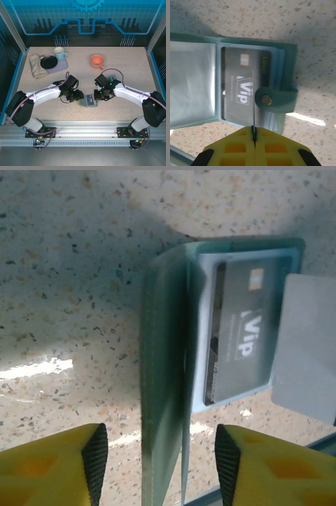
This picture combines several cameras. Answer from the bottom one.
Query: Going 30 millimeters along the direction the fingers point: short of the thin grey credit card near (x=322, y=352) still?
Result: Yes.
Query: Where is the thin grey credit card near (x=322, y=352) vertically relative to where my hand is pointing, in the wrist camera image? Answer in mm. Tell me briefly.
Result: I'd say 2 millimeters up.
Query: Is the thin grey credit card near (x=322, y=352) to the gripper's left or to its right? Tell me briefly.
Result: Hmm, right.
